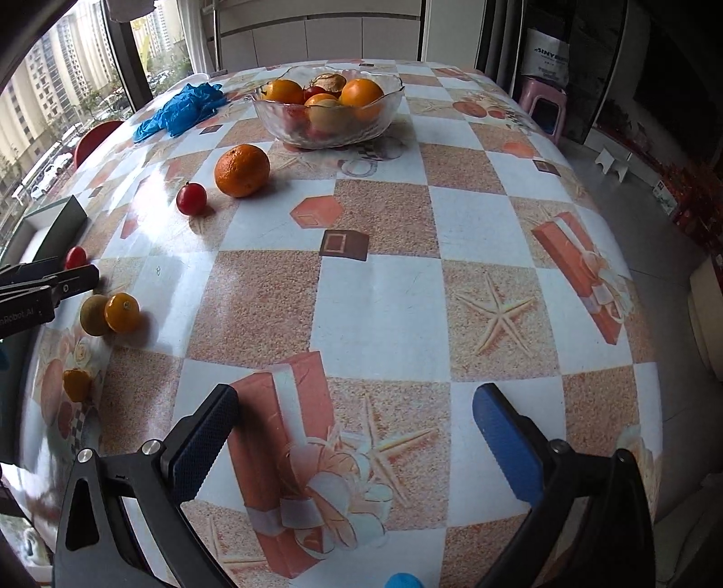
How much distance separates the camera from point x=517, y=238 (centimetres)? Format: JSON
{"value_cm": 14.9}

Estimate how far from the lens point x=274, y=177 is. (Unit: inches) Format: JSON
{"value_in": 7.0}

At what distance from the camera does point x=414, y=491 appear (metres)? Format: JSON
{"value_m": 0.092}

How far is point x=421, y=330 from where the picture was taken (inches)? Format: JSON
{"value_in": 4.9}

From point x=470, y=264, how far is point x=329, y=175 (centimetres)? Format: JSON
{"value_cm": 11.3}

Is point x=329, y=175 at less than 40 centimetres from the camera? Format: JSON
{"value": true}

